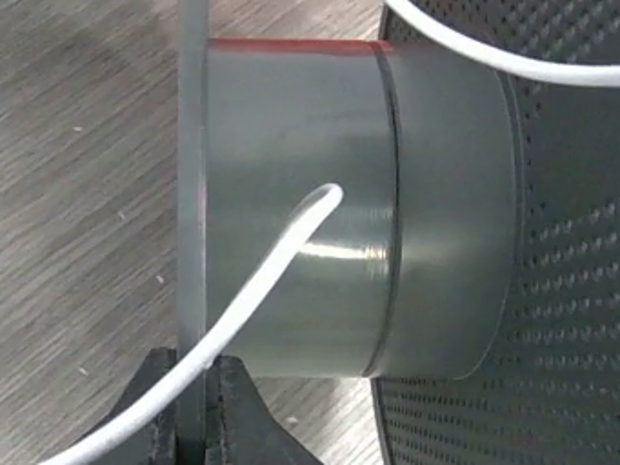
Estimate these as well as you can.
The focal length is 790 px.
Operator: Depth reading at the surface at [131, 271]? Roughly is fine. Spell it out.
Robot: Eleven inches.
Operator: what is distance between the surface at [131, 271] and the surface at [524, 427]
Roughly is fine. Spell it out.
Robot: Seven inches.
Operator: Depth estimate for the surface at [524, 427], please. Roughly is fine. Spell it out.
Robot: Six inches.
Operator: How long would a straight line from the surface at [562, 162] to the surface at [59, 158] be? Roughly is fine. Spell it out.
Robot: Eight inches.
